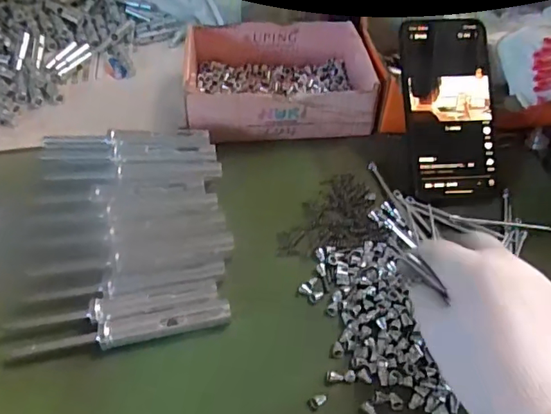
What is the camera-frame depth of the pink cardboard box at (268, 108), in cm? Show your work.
Edges: (183, 84), (377, 77)
Physical size across the view ≈ 19.4 cm
Size in the image = √((377 - 183)² + (84 - 77)²) = 194 px
Focal length ≈ 500 px
Depth = focal length × physical size / size in the image = 500 × 19.4 / 194 = 50.0 cm
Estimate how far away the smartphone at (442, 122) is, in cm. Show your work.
Edges: (439, 19), (455, 199)
Physical size across the view ≈ 15.7 cm
Size in the image = √((455 - 439)² + (199 - 19)²) = 181 px
Depth = focal length × physical size / size in the image = 500 × 15.7 / 181 = 43.4 cm
